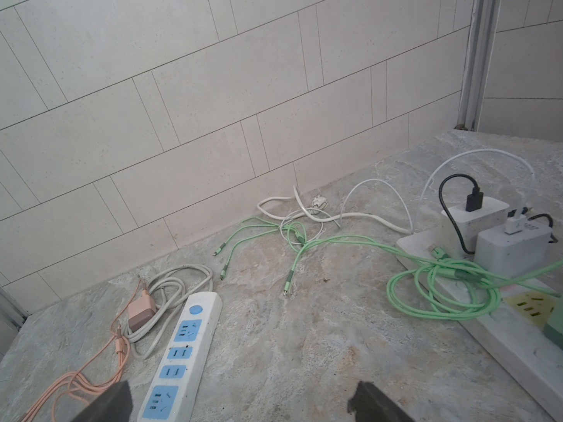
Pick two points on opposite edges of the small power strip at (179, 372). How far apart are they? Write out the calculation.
Actual size ≈ 5.5 cm
Opposite edges: (159, 364), (199, 381)
Apparent size = √((199 - 159)² + (381 - 364)²) = 43 px
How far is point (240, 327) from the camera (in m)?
0.363
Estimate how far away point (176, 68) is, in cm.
48.2
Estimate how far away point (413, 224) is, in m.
0.413
